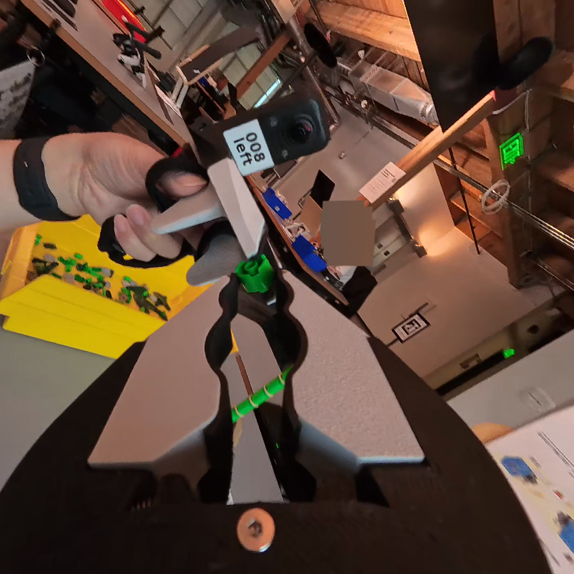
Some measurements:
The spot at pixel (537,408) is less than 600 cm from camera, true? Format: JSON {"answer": true}
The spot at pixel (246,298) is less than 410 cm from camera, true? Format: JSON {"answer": true}
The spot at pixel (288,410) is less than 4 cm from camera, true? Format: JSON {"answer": false}
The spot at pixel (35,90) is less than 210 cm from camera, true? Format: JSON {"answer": true}
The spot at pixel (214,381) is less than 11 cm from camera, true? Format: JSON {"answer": true}
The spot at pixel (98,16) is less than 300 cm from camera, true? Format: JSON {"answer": true}
